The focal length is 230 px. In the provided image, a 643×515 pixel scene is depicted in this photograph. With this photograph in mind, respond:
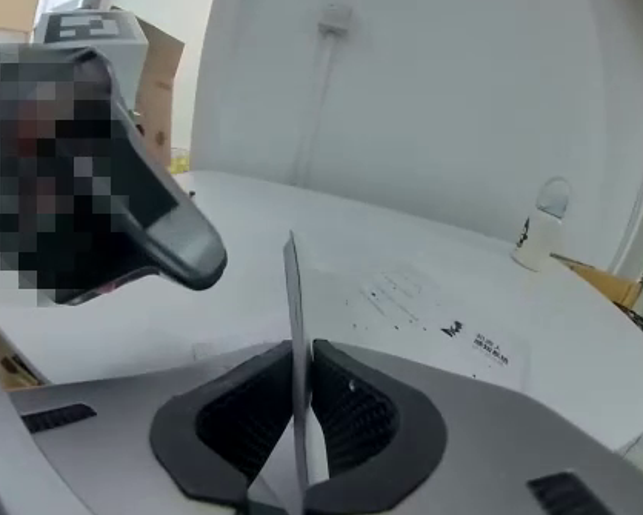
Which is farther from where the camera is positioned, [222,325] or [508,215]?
[508,215]

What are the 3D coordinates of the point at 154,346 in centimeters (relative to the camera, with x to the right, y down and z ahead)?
(-11.9, 6.8, 14.1)

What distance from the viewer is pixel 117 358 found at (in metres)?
0.122

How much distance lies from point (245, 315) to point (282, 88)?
63.7 centimetres

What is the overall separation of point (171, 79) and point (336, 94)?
53.1 cm

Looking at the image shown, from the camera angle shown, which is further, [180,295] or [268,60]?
[268,60]

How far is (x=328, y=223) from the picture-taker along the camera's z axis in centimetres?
42.9

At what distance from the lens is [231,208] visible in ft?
1.282

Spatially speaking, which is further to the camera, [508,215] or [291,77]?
[508,215]

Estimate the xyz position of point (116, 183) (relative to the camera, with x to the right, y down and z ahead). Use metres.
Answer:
(-0.082, -0.028, 0.069)

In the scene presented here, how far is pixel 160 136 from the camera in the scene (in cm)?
57.8

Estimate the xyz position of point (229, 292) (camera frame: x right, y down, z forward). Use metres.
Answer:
(-0.087, 0.035, 0.213)

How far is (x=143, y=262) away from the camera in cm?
9.2

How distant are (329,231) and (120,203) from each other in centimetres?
34.0

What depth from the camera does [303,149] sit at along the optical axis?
63.5 centimetres

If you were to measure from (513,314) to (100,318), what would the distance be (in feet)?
1.525

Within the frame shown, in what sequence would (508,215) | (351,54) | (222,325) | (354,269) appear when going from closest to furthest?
(222,325)
(354,269)
(351,54)
(508,215)

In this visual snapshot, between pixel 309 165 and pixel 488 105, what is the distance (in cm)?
60.7

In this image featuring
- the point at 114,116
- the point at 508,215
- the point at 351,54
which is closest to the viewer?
the point at 114,116

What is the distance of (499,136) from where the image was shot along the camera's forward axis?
602 mm

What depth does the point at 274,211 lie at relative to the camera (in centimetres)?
42.1

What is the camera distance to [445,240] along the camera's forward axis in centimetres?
49.2

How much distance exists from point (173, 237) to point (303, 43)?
0.704 metres
